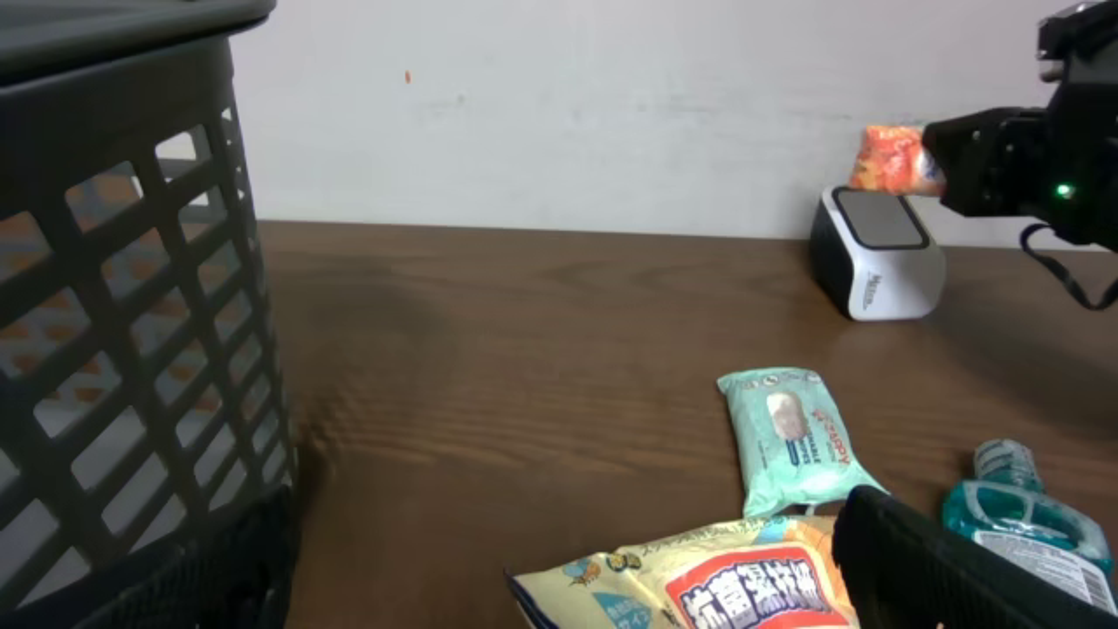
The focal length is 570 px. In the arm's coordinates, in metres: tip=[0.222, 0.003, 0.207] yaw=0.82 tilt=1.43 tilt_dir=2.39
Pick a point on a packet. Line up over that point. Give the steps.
Packet: at (891, 161)
Spot straight below the gripper: below the image
Gap right in the image ≈ 0.247 m
Gap up in the image ≈ 0.357 m
Image right, in the arm's axes = (cos(yaw), sin(yaw)) = (cos(0.82), sin(0.82)) = (0.682, 0.731)
Image up, in the arm's axes = (-sin(yaw), cos(yaw)) = (-0.731, 0.682)
Move = gap right × image right + gap up × image up = 0.247 × (0.682, 0.731) + 0.357 × (-0.731, 0.682) = (-0.093, 0.424) m
Target = tip + move = (0.222, 0.003) + (-0.093, 0.424) = (0.129, 0.427) m
Length of the move = √((-0.093)² + 0.424²) = 0.434 m
Lined up to begin with (within 0.02 m)? 0.434 ≥ 0.02, so no
